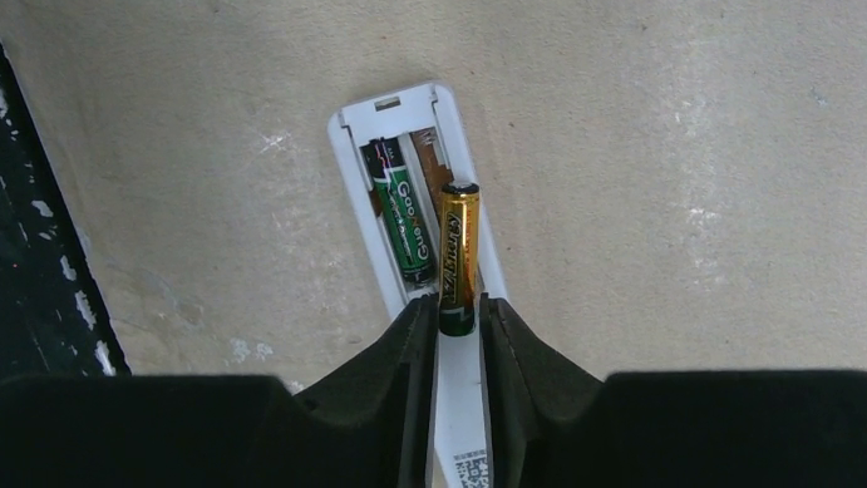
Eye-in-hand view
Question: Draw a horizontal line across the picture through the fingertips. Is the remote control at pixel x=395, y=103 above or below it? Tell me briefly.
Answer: In the picture, the remote control at pixel x=395, y=103 is above the fingertips.

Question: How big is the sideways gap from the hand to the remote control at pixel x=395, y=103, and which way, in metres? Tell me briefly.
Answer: 0.017 meters left, more or less.

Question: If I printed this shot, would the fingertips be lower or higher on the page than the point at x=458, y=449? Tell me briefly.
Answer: In the shot, the fingertips appear higher than the point at x=458, y=449.

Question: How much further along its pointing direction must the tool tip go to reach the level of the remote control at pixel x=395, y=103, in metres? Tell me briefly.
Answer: Something like 0.036 meters.

